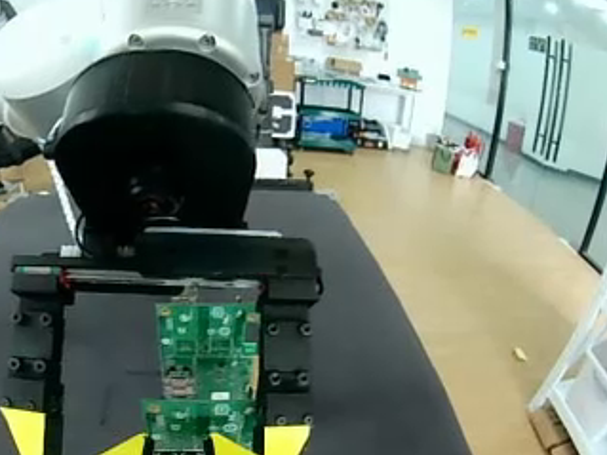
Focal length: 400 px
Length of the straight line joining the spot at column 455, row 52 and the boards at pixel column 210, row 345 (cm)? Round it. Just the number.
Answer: 488
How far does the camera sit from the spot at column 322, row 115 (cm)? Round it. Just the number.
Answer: 383
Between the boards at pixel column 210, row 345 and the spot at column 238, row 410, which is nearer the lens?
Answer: spot at column 238, row 410
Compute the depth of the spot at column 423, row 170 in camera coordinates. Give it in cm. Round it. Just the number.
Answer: 380
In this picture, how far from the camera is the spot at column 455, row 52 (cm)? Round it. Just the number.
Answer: 418
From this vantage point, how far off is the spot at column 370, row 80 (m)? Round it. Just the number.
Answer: 4.03
